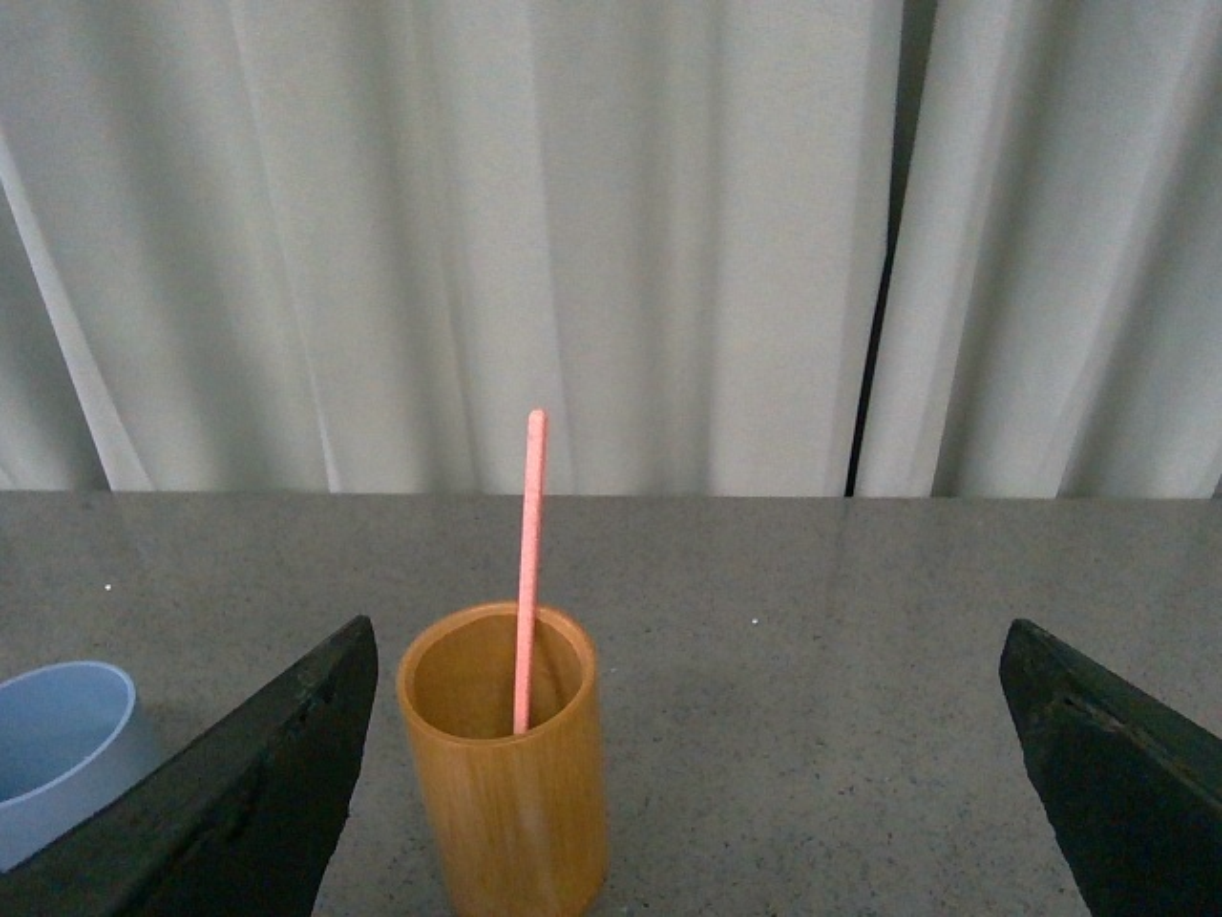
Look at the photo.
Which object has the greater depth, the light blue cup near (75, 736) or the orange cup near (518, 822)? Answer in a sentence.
Out of the light blue cup near (75, 736) and the orange cup near (518, 822), the one further from the camera is the light blue cup.
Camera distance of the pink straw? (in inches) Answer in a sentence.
Looking through the camera, the pink straw is about 12.9 inches away.
